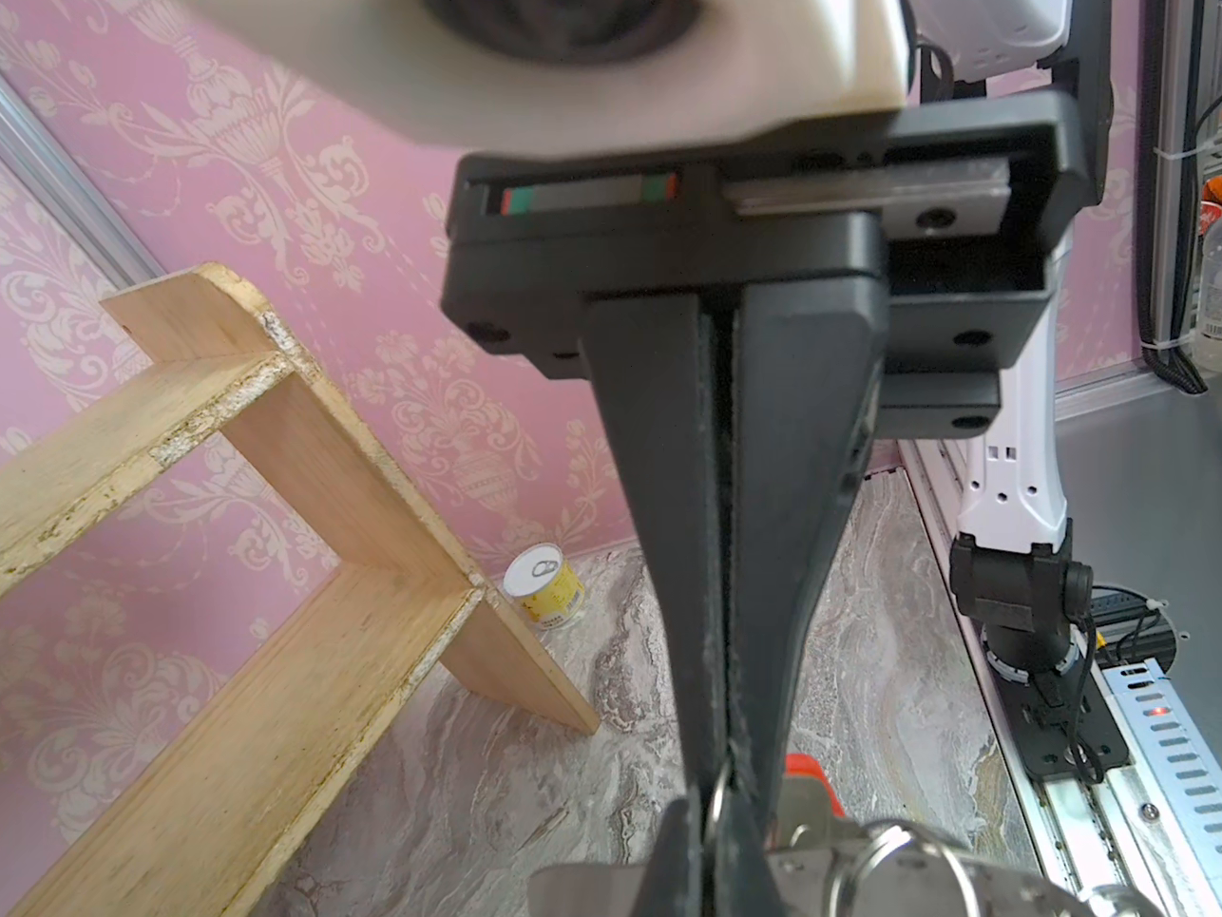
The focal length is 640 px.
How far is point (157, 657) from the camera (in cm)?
62.4
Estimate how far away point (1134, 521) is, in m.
0.59
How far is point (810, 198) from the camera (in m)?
0.10
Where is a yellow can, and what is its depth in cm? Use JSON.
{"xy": [541, 581], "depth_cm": 74.2}
